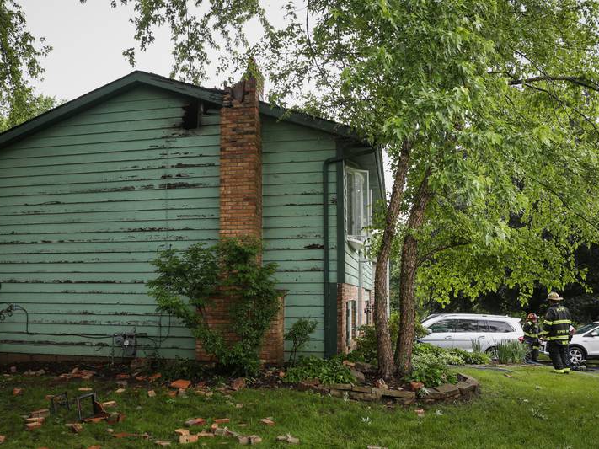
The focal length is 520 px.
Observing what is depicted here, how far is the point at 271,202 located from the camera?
32.6 feet

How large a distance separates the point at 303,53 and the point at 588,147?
516cm

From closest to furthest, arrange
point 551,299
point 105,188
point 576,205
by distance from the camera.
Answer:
point 576,205 < point 105,188 < point 551,299

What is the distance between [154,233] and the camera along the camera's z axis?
1029 centimetres

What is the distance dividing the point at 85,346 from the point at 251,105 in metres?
5.74

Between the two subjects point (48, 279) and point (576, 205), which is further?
point (48, 279)

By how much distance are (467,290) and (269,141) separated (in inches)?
206

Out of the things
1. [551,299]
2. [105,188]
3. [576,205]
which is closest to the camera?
[576,205]

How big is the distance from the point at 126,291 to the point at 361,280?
5.16 metres

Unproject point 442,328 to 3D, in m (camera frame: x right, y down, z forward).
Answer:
(4.70, 3.42, 17.08)

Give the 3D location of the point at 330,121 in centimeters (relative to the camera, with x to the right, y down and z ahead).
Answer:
(57, -186, 949)

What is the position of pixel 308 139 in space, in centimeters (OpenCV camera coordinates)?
(18, -161, 991)

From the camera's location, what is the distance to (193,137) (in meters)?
10.2

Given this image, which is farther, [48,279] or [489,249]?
[48,279]

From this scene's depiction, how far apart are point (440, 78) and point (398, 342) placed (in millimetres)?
4415

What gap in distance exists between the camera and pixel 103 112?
1083cm

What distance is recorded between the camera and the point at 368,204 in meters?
11.2

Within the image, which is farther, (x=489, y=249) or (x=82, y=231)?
(x=82, y=231)

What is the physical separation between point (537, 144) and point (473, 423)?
12.4ft

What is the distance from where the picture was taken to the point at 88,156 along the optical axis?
1082 cm

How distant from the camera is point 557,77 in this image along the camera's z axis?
922 centimetres

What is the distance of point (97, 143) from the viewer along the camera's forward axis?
10.8 meters

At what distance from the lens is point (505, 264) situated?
991 centimetres
